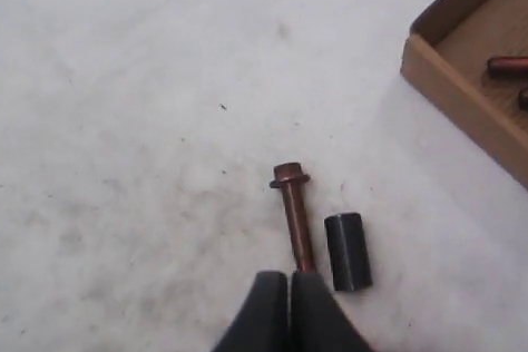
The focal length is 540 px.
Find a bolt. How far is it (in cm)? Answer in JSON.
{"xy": [290, 177], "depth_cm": 25.9}
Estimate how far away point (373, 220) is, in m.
0.27
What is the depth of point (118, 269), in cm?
26.7
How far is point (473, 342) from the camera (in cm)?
24.8
